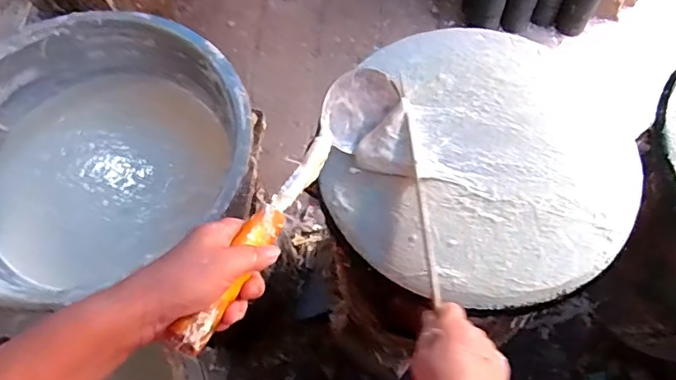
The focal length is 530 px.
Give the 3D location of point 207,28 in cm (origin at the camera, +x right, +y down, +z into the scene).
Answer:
(-45.6, -57.1, 198.0)

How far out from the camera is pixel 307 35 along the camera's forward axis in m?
1.882

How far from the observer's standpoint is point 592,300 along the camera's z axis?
878 millimetres

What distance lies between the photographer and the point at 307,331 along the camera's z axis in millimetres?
1313

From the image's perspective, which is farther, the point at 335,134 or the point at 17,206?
the point at 17,206

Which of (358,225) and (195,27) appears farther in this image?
(195,27)

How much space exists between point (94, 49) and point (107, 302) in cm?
74.9

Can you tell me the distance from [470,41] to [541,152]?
0.191m

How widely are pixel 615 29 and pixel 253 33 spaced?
123.3 centimetres

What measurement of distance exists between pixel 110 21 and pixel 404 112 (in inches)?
24.23

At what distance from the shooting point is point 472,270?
554 millimetres

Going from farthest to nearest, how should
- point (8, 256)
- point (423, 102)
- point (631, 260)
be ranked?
point (8, 256)
point (631, 260)
point (423, 102)

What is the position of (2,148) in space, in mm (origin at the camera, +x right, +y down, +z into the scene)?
(-570, -69, 968)

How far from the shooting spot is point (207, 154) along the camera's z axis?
37.78 inches

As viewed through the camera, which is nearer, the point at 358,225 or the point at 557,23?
the point at 358,225

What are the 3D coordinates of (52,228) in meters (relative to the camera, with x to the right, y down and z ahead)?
(-0.454, 0.064, 0.892)

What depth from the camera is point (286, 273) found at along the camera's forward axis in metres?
1.268

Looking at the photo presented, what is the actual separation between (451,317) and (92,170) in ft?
2.294

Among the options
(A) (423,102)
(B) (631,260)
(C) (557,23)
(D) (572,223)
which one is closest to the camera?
(D) (572,223)

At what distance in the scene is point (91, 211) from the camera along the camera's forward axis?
0.891m

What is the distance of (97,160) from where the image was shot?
0.944 meters

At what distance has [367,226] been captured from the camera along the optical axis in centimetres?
57.7

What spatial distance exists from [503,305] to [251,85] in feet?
4.420
